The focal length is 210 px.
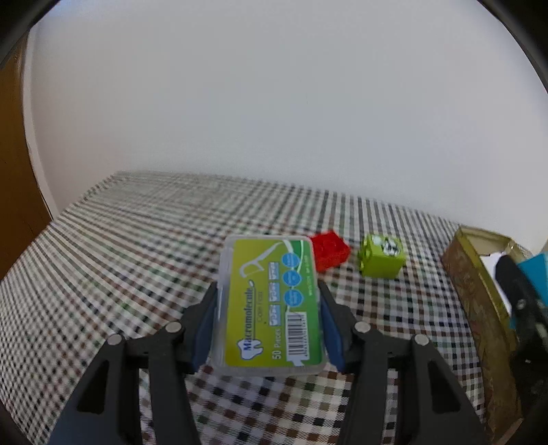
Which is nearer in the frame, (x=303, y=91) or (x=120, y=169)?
(x=303, y=91)

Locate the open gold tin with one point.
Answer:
(480, 291)

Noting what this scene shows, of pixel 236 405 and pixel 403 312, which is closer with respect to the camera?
pixel 236 405

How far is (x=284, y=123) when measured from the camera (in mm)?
331

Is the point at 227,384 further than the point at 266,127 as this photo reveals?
No

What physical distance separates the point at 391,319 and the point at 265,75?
39.5 centimetres

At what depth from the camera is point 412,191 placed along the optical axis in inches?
13.44

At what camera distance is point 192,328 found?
0.08m

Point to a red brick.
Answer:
(329, 251)

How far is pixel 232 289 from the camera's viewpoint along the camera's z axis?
101mm

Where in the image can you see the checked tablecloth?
(120, 257)

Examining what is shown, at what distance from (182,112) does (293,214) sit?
1.000ft

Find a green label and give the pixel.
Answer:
(271, 301)

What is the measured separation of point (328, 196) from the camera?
14.38 inches

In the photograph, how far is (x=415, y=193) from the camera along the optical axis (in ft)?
1.12

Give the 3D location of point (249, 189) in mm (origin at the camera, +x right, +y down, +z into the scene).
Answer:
(-42, -76, 373)

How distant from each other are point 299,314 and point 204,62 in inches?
16.65

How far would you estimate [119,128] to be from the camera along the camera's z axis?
1.254 ft

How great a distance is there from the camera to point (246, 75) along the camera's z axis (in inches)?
11.37

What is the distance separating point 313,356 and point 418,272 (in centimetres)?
22.4

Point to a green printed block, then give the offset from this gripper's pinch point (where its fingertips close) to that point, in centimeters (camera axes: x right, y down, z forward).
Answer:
[381, 255], offset (12.0, -0.9, 7.8)

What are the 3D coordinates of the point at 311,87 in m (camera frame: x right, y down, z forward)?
(0.065, -0.239, 0.282)
